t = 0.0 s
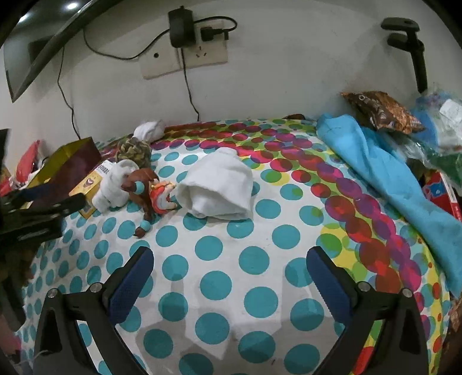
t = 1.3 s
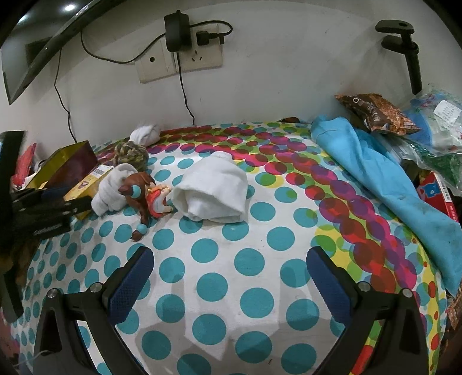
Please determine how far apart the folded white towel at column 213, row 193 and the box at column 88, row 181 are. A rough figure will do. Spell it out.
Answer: eight inches
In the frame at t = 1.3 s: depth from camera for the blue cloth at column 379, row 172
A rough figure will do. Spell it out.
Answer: six inches
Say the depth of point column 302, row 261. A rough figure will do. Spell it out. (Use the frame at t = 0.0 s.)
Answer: five inches
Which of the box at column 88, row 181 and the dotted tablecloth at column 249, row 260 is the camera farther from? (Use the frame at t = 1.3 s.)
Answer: the box
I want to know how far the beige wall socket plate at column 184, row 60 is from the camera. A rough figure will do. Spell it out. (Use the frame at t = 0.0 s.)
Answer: eleven inches
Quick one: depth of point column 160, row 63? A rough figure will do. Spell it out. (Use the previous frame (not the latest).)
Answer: eleven inches
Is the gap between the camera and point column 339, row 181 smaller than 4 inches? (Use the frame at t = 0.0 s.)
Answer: nope
